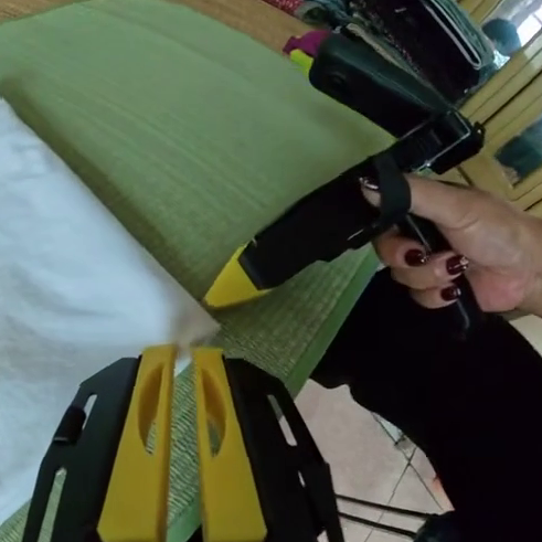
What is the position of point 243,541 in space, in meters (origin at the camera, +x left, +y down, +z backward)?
(0.002, 0.055, -0.049)

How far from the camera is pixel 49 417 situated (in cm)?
13.6

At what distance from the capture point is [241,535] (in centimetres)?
5.0

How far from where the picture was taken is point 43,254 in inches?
7.26

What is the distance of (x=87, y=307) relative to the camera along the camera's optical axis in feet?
0.577

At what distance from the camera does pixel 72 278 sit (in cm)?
18.2

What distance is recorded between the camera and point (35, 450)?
0.122 m

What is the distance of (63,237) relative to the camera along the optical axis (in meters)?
0.192

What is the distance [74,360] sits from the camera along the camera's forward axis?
0.160 metres

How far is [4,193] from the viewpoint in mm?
197
